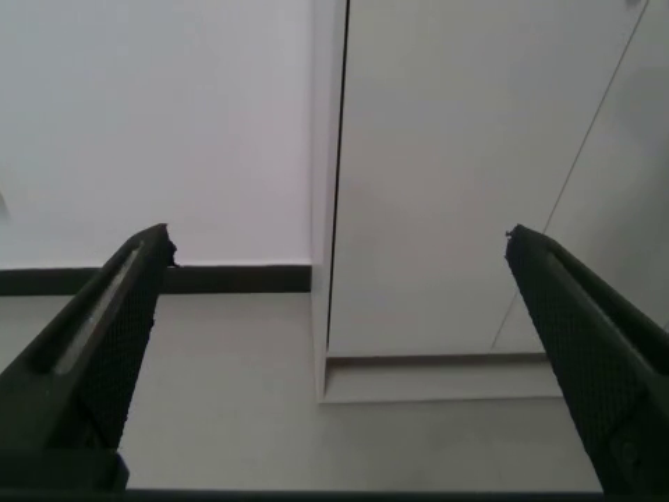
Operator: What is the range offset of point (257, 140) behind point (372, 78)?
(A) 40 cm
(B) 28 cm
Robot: B
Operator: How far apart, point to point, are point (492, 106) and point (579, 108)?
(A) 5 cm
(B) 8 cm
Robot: B
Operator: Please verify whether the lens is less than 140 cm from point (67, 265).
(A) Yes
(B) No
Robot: A
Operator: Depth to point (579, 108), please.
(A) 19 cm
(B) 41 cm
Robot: B
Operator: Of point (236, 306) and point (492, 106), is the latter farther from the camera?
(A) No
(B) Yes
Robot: A
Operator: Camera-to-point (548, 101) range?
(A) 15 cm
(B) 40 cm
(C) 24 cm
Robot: B
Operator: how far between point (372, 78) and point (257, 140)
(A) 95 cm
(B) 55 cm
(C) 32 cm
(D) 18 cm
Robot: C
